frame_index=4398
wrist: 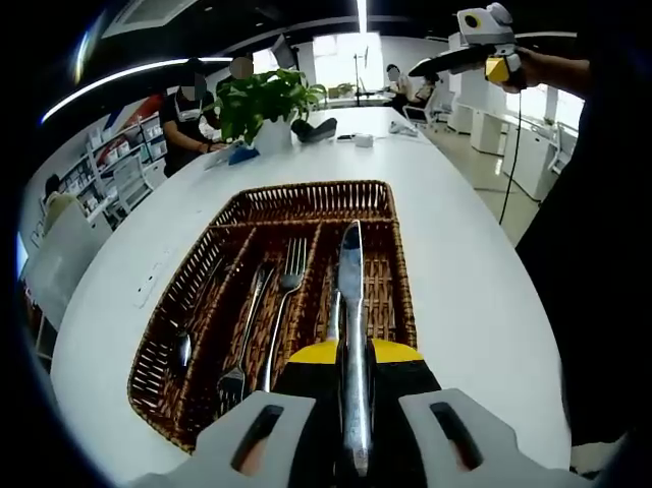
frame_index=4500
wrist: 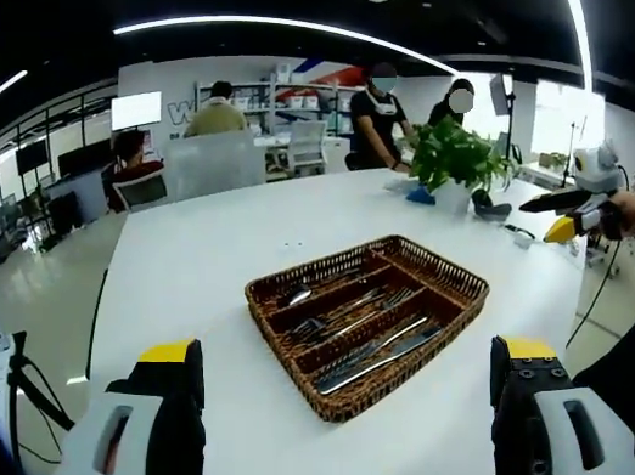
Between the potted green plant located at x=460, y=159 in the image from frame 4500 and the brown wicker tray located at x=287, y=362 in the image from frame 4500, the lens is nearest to the brown wicker tray.
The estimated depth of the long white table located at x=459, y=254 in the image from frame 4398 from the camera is 252 millimeters.
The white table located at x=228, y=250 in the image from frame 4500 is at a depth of 605 millimeters.
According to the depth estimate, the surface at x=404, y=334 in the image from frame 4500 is 356 millimeters from the camera.
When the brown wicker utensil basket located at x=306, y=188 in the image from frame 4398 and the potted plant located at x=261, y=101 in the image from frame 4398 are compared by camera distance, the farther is the potted plant.
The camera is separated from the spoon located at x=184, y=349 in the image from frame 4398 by 162 millimeters.
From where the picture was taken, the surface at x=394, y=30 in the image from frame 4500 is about 3445 millimeters away.
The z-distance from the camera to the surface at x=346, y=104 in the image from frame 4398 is 2724 millimeters.
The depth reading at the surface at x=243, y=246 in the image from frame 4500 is 627 millimeters.
